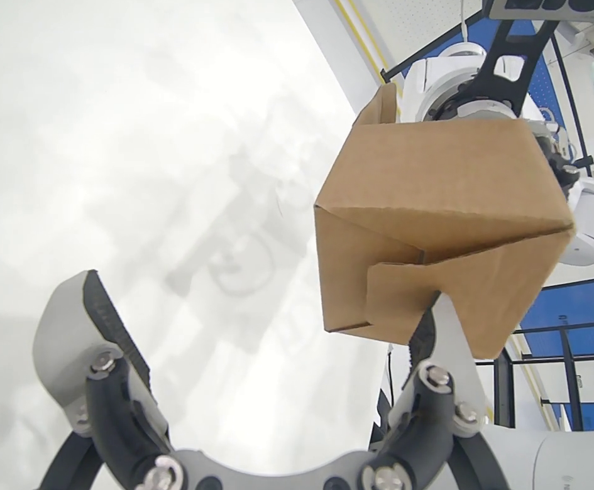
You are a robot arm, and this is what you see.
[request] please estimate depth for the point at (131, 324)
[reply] 199 millimeters
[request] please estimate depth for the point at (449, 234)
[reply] 104 millimeters
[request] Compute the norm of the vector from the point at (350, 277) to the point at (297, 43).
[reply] 496 millimeters
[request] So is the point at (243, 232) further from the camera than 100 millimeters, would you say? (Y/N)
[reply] Y
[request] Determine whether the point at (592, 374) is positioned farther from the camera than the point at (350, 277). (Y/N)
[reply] Y
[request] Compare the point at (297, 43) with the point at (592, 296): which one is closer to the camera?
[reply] the point at (297, 43)
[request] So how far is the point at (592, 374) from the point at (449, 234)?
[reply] 4579 millimeters
